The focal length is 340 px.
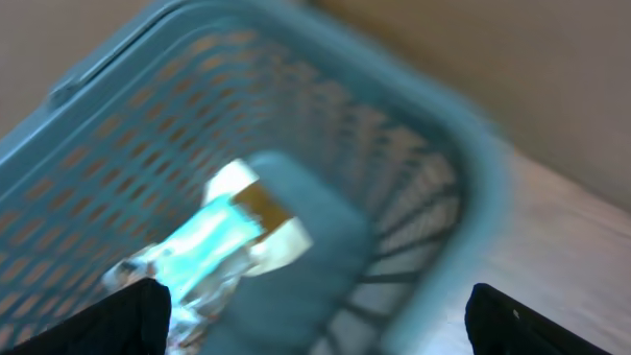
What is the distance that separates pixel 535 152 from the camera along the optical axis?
0.51 meters

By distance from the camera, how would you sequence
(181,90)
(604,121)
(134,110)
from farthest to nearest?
(604,121) > (181,90) > (134,110)

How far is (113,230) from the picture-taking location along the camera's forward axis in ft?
1.20

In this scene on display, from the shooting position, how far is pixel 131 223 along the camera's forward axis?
383 mm

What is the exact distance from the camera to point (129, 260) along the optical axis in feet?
1.35

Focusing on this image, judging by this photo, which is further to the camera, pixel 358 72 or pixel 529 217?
pixel 529 217

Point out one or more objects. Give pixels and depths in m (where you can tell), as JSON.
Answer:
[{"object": "teal-and-white foil packet", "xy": [215, 245], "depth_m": 0.395}, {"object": "grey plastic mesh basket", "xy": [106, 146]}]

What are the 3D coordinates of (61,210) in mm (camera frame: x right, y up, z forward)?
(-226, -29, 298)

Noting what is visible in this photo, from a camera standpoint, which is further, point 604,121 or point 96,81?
point 604,121

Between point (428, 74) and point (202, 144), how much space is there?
14.70 inches

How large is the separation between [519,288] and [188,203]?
1.481 ft

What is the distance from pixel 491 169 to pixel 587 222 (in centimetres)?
38.5

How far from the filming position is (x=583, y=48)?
35.7 cm

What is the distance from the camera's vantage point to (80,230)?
1.081 ft

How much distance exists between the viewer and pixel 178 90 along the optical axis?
1.074 ft

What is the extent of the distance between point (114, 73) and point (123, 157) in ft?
0.29

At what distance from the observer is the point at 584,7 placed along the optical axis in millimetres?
326

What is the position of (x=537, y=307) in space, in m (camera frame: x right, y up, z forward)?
(0.289, -0.169, 0.436)
